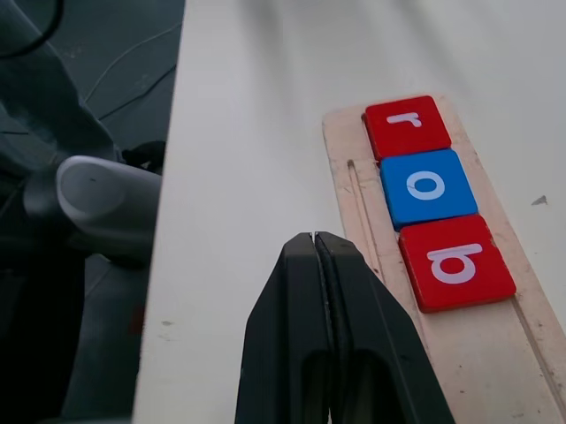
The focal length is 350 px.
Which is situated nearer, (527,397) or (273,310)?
(273,310)

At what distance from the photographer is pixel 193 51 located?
0.247 metres

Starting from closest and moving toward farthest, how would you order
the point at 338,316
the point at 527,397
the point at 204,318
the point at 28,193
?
the point at 338,316
the point at 527,397
the point at 204,318
the point at 28,193

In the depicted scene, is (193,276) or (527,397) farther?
(193,276)

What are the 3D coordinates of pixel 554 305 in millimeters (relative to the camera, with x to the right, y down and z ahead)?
(101, 34, 125)

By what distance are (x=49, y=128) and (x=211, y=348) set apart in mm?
997

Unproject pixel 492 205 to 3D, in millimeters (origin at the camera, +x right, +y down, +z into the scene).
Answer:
(89, -3, 144)

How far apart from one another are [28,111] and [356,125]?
97.1 cm

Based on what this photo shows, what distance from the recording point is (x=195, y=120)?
212 mm

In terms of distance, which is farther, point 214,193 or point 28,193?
point 28,193

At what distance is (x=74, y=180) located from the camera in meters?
0.333

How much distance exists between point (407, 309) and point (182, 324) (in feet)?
0.307

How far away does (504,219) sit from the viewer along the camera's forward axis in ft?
0.461

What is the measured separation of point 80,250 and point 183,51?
231 mm

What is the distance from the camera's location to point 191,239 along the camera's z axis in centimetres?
17.2

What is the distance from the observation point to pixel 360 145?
166 mm

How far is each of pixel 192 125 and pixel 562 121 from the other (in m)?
0.193

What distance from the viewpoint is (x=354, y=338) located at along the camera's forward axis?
60 millimetres

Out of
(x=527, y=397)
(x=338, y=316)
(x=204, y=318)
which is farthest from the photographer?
(x=204, y=318)

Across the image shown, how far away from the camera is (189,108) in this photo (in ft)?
0.717

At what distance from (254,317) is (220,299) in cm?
8.8

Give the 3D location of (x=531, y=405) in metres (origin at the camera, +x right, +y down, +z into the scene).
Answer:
(0.081, 0.062, 0.110)

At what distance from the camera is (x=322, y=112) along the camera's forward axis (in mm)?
196
